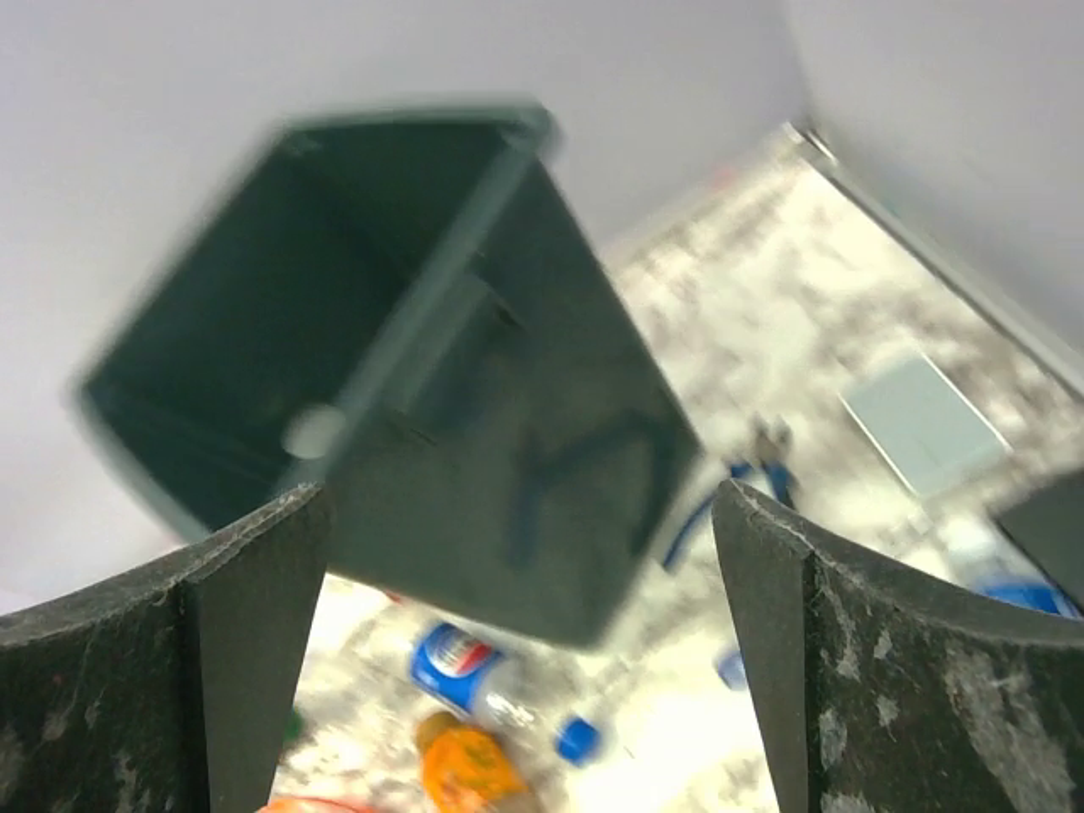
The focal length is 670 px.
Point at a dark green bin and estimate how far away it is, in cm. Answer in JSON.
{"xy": [400, 275], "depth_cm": 62.2}
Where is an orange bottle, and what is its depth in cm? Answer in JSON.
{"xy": [468, 778], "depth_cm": 48.3}
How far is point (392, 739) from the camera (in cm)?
59.7
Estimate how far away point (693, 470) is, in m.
0.562
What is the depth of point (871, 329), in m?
0.558
